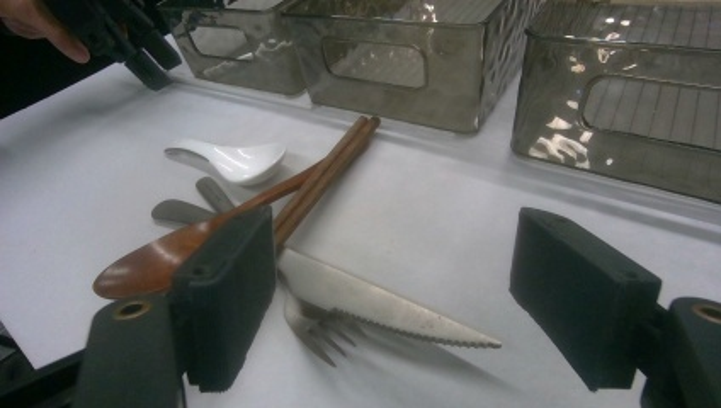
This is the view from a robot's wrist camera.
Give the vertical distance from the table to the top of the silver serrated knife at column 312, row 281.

2.0 cm.

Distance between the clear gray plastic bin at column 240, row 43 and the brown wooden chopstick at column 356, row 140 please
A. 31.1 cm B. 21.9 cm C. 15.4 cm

C

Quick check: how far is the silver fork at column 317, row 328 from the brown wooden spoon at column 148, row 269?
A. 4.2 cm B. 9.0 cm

B

